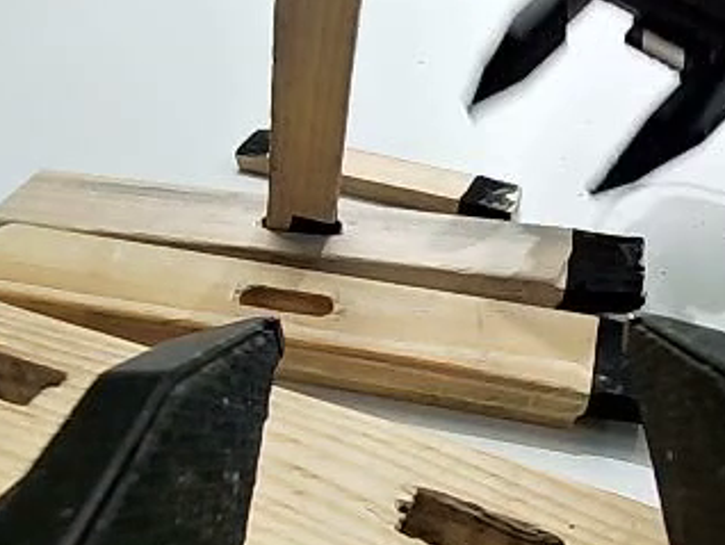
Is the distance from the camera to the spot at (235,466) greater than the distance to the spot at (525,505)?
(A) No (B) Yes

A

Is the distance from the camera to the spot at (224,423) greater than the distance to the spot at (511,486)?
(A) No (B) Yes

A

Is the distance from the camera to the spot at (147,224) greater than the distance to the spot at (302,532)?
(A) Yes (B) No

A

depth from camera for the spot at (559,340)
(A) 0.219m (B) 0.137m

A

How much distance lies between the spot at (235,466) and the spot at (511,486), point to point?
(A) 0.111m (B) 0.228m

A

